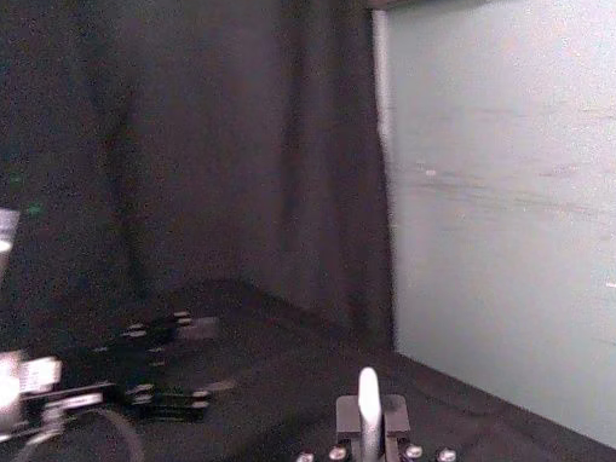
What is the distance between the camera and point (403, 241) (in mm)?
957

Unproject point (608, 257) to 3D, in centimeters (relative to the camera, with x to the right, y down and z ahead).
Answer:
(43.3, 3.8, 65.7)

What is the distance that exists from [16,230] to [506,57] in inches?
31.05

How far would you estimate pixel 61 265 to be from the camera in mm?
785

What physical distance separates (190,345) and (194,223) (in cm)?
27.4

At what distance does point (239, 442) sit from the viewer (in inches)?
18.57

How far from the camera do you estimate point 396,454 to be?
5.37 inches

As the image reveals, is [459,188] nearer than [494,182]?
No

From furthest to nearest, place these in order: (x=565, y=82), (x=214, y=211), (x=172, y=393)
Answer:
1. (x=214, y=211)
2. (x=565, y=82)
3. (x=172, y=393)

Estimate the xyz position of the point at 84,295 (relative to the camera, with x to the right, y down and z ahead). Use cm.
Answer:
(-37.1, 10.8, 81.4)

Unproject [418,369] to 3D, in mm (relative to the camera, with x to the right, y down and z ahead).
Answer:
(129, 163, 551)

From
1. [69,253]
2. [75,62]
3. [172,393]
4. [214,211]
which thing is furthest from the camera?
[214,211]

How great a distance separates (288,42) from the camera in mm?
850

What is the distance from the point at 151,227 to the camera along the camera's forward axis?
0.851 meters

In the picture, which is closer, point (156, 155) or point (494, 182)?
point (494, 182)

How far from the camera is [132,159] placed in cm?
80.6

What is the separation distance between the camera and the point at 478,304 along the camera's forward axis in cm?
84.6

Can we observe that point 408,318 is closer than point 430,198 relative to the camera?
No

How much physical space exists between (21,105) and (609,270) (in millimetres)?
878

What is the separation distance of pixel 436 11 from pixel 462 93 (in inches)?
5.76

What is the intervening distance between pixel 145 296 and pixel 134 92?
13.91 inches

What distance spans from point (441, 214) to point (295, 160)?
0.290 meters

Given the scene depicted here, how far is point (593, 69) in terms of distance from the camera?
62.0cm
